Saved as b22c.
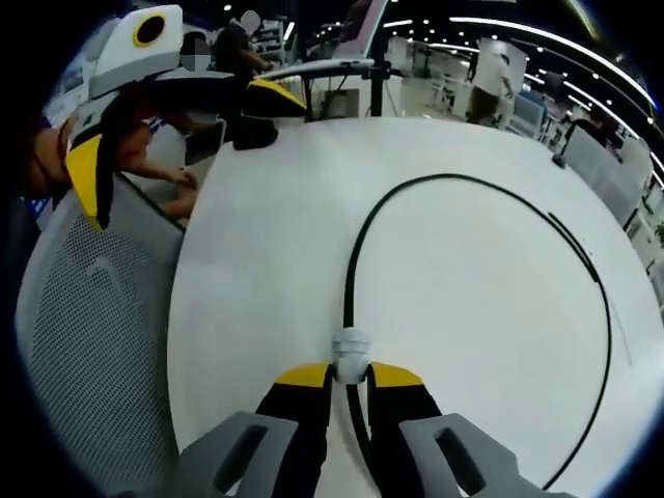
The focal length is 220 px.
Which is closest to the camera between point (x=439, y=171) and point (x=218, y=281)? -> point (x=218, y=281)
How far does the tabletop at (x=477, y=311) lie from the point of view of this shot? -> 163 mm
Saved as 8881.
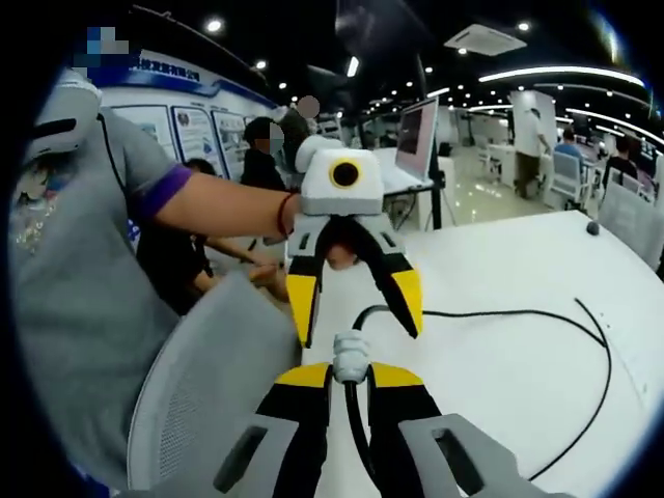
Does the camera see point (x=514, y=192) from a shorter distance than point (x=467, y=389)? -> no
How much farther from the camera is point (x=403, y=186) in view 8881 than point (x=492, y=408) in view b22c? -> 426 mm
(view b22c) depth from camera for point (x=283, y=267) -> 195 mm
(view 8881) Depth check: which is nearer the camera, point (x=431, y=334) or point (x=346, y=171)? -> point (x=346, y=171)
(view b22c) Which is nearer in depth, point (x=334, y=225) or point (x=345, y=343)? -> point (x=345, y=343)
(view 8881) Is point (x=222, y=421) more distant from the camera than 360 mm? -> no
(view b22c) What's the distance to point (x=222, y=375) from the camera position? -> 135 mm
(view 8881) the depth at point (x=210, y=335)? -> 239 mm
